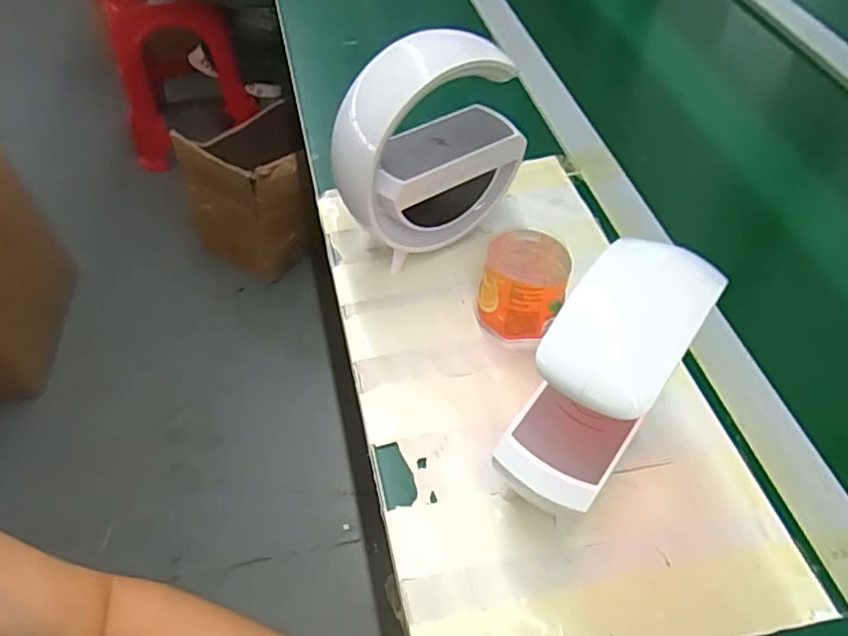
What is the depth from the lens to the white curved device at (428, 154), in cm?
46.3
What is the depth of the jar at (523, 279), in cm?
45.5
